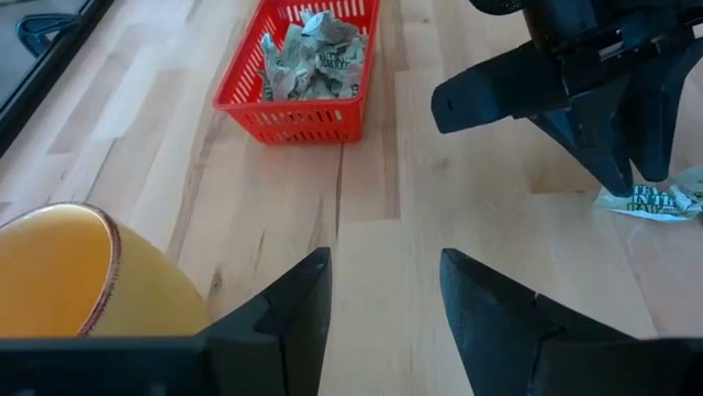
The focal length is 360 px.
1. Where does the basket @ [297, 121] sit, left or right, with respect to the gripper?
Left, I think.
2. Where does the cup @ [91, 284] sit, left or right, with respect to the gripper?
Left, I think.
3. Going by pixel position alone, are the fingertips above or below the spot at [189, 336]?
The fingertips appear above the spot at [189, 336] in the camera image.
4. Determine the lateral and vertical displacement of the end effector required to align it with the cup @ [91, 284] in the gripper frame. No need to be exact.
The gripper should go 15 centimetres left and 5 centimetres down.
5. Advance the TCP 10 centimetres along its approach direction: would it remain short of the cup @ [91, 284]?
no
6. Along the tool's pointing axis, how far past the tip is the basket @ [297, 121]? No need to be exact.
17 centimetres along the approach axis.
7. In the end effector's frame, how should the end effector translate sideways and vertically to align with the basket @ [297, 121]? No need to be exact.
Move 5 centimetres left and 2 centimetres up.
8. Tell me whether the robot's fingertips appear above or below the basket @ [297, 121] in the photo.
In the photo, the robot's fingertips are below the basket @ [297, 121].
